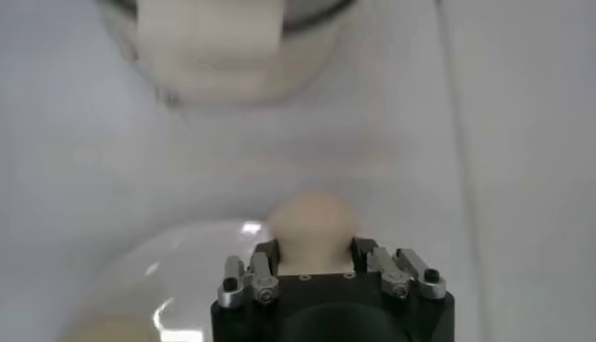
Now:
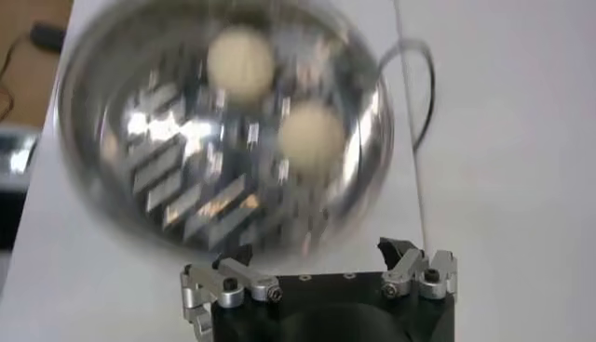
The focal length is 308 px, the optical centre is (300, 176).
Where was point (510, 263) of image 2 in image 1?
[554, 130]
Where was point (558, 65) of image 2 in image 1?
out of view
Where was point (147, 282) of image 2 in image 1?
[128, 123]
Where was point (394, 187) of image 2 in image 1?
[420, 38]
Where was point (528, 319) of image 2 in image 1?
[574, 189]
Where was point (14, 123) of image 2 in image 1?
out of view
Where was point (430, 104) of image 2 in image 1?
out of view
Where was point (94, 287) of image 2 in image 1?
[62, 124]
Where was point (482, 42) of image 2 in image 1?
out of view
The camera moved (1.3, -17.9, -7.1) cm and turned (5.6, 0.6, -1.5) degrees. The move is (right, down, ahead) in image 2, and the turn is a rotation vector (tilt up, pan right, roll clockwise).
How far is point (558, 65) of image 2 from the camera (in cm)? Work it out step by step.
Same point in image 1: out of view, so can't triangulate
Depth by eye ≈ 71.9 cm
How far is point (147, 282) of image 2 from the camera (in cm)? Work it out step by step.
Same point in image 1: (128, 123)
Lens distortion: small
With the camera's turn undone = (128, 123) rotated by (-5.6, -0.6, 1.5) degrees = (127, 149)
Shift in y = 149 − 282 = -133 px
Pixels from centre = 149 − 176 = -27 px
Depth = (focal length × move down − pixels from centre × move ahead) ÷ shift = (308 × (-17.9) − (-27) × (-7.1)) ÷ (-133) = (-5513.2 − 191.7) ÷ (-133) = -5704.9 ÷ (-133) = 42.9 cm
